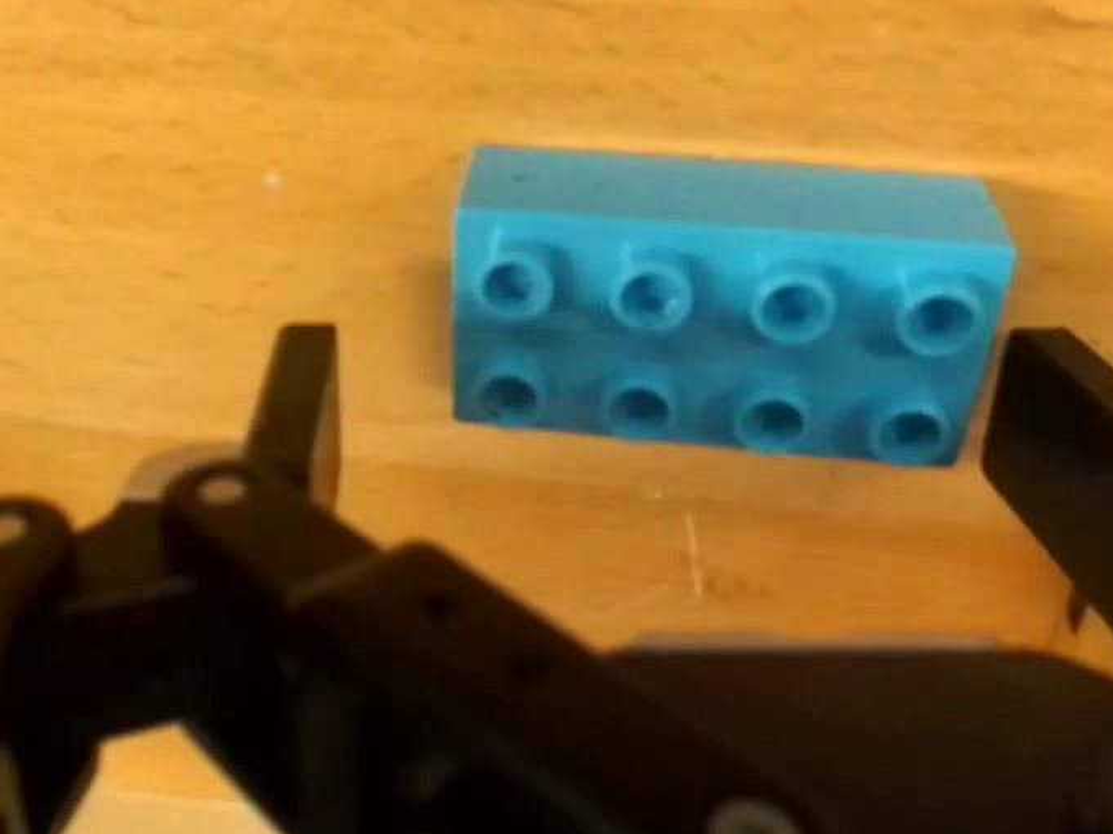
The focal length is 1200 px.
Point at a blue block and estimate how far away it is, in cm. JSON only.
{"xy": [711, 302], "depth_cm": 15.4}
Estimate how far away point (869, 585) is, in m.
0.203
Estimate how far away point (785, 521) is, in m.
0.198
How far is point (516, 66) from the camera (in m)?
0.163
